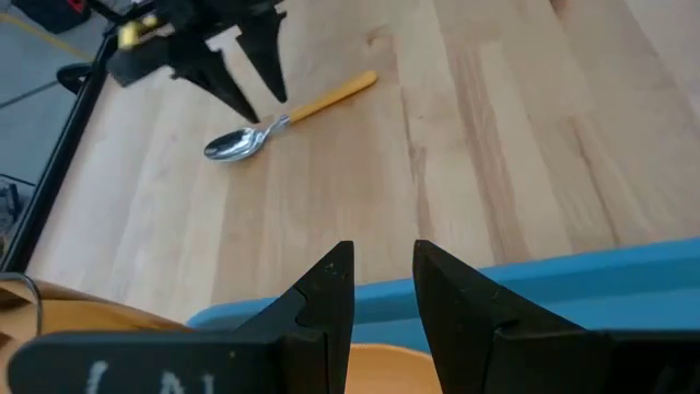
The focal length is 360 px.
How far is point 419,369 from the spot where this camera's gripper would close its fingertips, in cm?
11.8

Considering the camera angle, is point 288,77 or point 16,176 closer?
point 288,77

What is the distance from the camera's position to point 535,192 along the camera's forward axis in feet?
0.803

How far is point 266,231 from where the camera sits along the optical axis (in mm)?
320

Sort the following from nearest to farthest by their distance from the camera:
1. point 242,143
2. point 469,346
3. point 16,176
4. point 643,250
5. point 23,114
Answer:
point 469,346
point 643,250
point 242,143
point 16,176
point 23,114

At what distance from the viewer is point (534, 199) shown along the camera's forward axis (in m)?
0.243

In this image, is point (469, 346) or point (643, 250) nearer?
point (469, 346)

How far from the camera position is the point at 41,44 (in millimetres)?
3384

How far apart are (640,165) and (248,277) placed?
30.0cm

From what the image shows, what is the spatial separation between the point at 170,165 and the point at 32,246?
0.232m

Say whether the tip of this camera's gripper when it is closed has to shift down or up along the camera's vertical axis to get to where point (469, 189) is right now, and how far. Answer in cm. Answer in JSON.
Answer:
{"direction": "up", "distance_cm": 2.7}

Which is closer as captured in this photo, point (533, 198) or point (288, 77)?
point (533, 198)

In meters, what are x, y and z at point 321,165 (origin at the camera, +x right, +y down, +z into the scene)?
(-0.030, -0.032, 0.330)

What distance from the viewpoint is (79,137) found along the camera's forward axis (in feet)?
1.781

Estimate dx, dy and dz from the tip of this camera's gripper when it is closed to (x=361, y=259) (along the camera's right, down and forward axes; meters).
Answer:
(-0.004, 0.026, 0.163)

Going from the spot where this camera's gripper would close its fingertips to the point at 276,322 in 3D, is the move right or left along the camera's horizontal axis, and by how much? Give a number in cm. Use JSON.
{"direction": "left", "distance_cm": 2.3}

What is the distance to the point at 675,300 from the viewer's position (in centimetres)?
19.0

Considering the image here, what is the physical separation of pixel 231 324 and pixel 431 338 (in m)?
0.228

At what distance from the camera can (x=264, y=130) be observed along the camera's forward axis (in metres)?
0.378

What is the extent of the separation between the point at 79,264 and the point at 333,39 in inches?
15.37

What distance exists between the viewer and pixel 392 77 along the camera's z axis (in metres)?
0.345

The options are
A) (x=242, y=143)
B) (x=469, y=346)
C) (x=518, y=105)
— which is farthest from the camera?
(x=242, y=143)

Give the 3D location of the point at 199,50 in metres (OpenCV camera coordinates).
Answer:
(-0.119, -0.116, 0.273)

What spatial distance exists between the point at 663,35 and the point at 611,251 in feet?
0.608

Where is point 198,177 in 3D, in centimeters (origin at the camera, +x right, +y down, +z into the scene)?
(-17.0, -2.5, 38.9)

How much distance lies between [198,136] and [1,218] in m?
2.661

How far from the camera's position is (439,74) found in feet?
1.063
